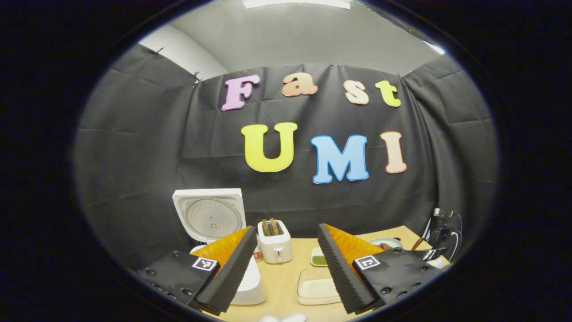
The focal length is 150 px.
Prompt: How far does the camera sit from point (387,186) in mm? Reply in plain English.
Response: In this image, the depth of point (387,186) is roughly 763 mm.

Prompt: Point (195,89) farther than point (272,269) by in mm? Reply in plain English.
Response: Along the depth axis, point (195,89) lies beyond point (272,269) by 424 mm.

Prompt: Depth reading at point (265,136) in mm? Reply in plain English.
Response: Looking through the camera, point (265,136) is about 891 mm away.

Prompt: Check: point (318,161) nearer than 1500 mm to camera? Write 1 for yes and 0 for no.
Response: 1

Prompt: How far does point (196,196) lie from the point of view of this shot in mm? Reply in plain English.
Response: The distance from the camera to point (196,196) is 388 mm.

